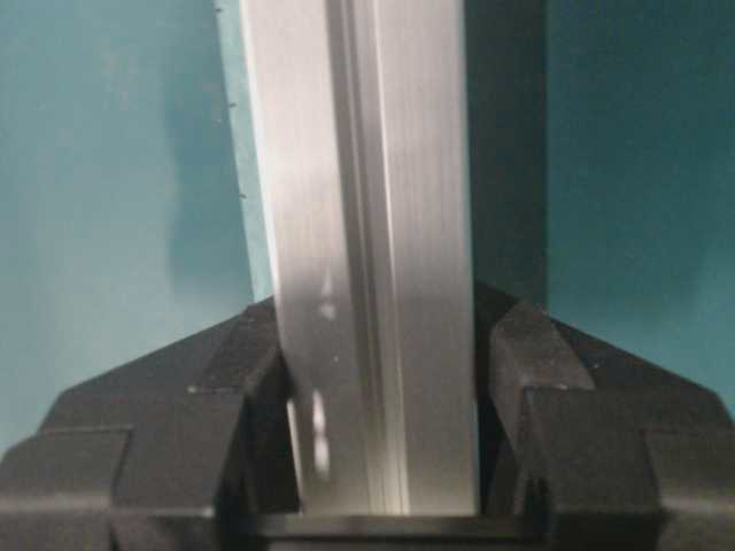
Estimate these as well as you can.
(1) Tell me the distance from the viewpoint to the rail located at 356,172. Measure in inches.
Solution: 4.2 inches.
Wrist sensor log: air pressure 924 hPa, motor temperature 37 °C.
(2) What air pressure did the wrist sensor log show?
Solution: The air pressure reading was 924 hPa.
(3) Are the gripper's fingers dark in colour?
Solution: Yes, they are dark.
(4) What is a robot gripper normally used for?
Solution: It is normally used for grasping and holding objects so a robot can move them.
(5) Is the surface at 467,325 or the surface at 611,262 the nearer one?
Solution: The surface at 467,325.
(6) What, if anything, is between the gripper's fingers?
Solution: A long silver metal bar with a groove along it is between the fingers.
(7) Is the surface at 611,63 nearer than 10 inches to the camera or not? True or false?
Solution: True.
(8) Depth-wise, the surface at 496,272 or the surface at 435,375: which comes first?
Solution: The surface at 435,375.
